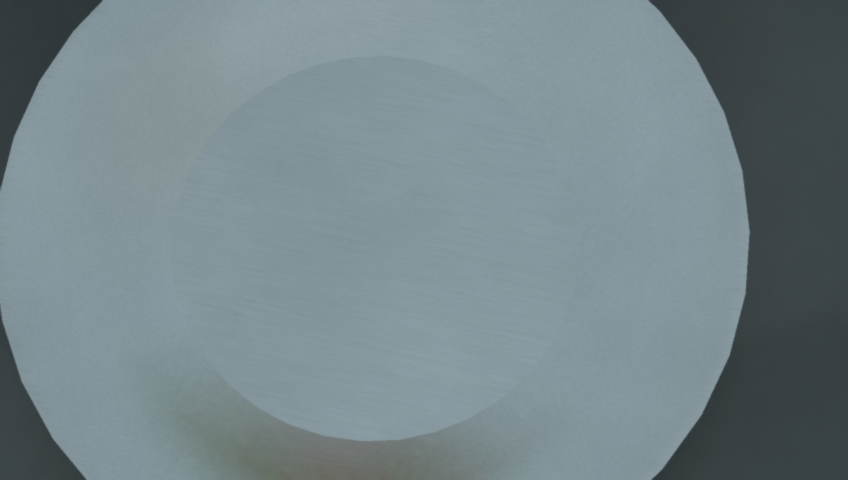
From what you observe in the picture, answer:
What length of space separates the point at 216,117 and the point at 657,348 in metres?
0.141

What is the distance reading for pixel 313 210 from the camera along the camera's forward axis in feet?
1.300

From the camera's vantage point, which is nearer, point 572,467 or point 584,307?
point 572,467

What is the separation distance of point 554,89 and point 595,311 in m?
0.067

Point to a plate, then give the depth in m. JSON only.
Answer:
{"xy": [372, 240], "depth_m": 0.393}

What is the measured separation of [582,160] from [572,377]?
6.4 centimetres

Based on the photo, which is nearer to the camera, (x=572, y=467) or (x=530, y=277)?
(x=572, y=467)

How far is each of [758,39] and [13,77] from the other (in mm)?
221

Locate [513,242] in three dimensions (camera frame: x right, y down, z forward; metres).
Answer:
(0.025, 0.001, 0.393)

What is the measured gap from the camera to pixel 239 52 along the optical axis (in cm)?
40.7

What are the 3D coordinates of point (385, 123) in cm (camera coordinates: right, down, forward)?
(-1.1, -3.4, 40.5)

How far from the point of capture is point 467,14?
410 mm

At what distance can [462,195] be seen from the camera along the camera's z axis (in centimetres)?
39.8

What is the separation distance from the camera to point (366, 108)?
407mm

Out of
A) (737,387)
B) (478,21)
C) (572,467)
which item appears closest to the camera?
(572,467)

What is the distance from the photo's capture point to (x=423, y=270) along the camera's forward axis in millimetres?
390

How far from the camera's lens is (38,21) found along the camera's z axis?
0.421 metres

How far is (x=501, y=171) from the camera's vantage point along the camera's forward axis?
15.75 inches
